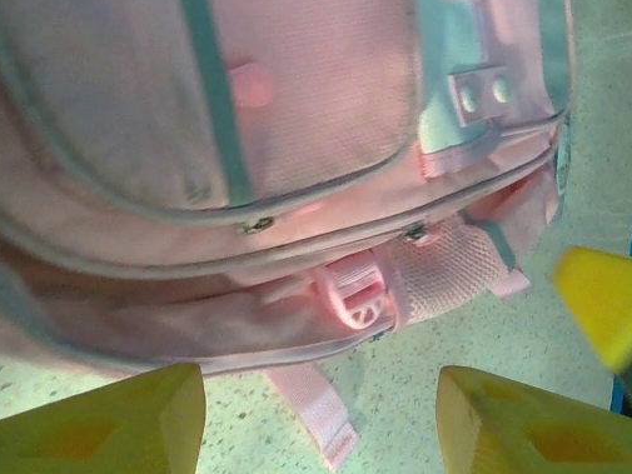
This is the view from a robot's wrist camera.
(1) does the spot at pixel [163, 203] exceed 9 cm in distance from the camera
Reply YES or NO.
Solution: YES
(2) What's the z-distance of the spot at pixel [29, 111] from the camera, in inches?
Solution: 4.4
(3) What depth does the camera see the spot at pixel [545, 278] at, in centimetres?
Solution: 46.5
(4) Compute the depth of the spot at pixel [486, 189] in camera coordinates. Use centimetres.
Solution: 26.3
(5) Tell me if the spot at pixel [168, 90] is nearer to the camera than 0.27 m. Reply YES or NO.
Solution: YES
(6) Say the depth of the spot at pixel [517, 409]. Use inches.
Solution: 2.9
